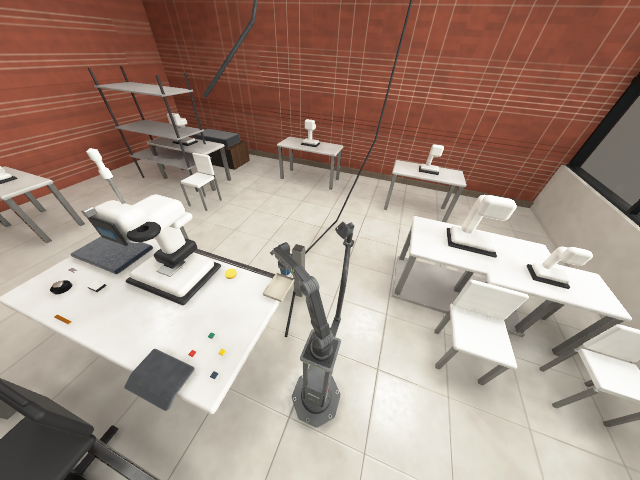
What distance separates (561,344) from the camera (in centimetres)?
217.7

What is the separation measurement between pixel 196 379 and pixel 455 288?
2.720 m

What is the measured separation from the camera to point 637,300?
2.282 m

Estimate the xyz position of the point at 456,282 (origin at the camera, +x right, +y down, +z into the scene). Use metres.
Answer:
(1.702, 0.530, 2.815)

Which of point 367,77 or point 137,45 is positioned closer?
point 367,77

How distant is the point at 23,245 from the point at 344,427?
458.7 centimetres

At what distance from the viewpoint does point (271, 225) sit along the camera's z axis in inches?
142.01

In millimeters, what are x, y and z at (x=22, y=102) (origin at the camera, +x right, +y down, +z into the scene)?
(-4593, -2123, 3484)

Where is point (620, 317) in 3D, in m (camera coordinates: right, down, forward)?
(2.339, 0.603, 1.757)

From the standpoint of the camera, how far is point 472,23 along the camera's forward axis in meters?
3.236

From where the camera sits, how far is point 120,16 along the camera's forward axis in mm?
4305

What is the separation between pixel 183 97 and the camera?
5545mm

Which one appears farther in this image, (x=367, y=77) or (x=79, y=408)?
(x=367, y=77)

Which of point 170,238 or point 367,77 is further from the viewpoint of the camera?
point 367,77

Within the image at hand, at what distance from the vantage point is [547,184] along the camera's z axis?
405.7cm

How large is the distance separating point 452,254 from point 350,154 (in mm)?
3497

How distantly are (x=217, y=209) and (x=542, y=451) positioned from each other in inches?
180.11

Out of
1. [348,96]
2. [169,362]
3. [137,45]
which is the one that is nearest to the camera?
[169,362]

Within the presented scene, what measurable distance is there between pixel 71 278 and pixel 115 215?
1045mm

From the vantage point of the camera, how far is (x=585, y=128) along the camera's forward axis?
11.429ft

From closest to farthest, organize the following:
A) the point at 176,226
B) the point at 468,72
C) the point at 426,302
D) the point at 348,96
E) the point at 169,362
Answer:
the point at 169,362 → the point at 176,226 → the point at 426,302 → the point at 468,72 → the point at 348,96

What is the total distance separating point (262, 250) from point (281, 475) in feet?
7.392

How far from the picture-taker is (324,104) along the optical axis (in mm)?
4548
